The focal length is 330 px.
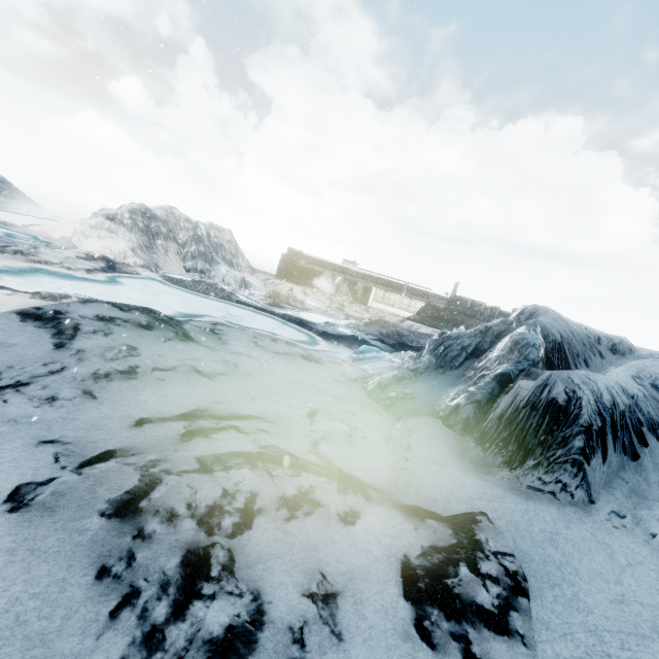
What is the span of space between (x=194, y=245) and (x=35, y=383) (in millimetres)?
30414

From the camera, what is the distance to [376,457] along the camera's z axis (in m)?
7.99

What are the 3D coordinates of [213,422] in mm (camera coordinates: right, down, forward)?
(-2494, 2006, 7094)

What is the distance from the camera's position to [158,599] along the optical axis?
3.38 m

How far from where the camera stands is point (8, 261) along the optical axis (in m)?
17.0

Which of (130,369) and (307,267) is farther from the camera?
(307,267)

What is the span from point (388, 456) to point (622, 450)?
15.9ft

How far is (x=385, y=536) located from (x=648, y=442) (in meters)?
6.28

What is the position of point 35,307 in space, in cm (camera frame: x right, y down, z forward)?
(-915, -69, 1026)

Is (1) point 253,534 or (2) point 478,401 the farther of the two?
(2) point 478,401

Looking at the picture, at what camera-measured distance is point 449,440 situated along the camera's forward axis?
9164 mm

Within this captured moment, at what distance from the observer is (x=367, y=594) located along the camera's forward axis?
13.6 ft

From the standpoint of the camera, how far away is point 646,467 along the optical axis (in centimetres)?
663

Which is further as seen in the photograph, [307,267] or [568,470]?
[307,267]

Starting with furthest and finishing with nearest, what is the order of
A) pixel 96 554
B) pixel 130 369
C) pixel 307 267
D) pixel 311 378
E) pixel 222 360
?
pixel 307 267 > pixel 311 378 > pixel 222 360 > pixel 130 369 > pixel 96 554

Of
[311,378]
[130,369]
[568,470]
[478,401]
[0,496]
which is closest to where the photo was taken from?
[0,496]

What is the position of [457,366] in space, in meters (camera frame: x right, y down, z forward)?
(4.68, 1.33, 12.02)

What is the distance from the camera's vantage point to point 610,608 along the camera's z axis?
438cm

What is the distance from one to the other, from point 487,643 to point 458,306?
42497 millimetres

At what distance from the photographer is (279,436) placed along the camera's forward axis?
23.9 feet

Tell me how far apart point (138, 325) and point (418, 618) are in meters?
11.4

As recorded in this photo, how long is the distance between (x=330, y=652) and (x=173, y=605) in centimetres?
169

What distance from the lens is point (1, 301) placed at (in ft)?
32.9
